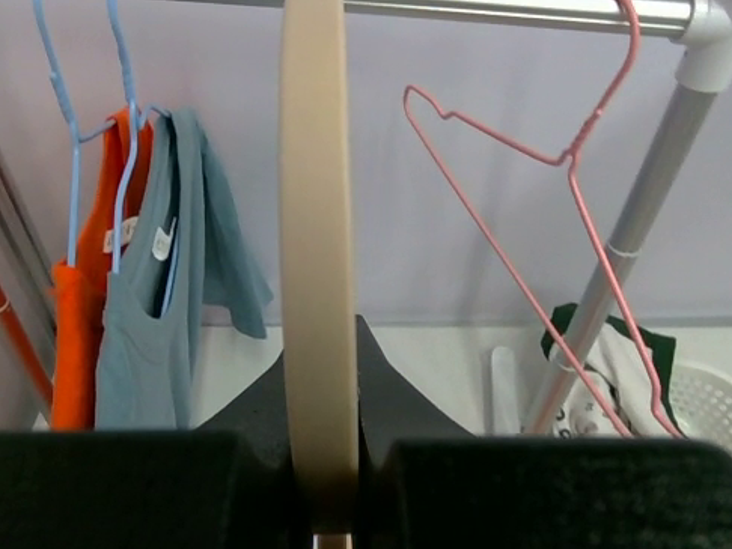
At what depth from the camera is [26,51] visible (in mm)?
530

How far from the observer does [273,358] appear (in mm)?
798

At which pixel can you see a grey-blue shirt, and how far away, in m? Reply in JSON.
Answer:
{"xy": [146, 328], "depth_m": 0.334}

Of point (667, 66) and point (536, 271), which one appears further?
point (536, 271)

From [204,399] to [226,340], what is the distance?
0.314 feet

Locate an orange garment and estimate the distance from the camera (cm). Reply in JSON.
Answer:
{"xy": [79, 328], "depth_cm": 29.8}

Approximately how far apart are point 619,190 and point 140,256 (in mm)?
569

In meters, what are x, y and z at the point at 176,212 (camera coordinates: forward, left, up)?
(0.463, 0.151, 0.049)

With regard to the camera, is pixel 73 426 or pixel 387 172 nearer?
pixel 73 426

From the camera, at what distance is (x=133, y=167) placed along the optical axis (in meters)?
0.410

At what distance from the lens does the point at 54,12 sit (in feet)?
1.660

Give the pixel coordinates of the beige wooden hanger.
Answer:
[311,191]

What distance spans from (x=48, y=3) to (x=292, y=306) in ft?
1.869

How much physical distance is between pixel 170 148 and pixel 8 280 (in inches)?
14.86

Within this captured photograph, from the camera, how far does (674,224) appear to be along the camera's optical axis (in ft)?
2.486

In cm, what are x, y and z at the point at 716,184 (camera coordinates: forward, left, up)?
(71.3, -41.7, 10.8)

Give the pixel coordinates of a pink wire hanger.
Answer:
(577, 191)

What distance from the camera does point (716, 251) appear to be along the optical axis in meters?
0.799

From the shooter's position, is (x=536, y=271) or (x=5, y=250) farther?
(x=536, y=271)

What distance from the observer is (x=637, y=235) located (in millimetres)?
384

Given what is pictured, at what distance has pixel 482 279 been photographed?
802mm
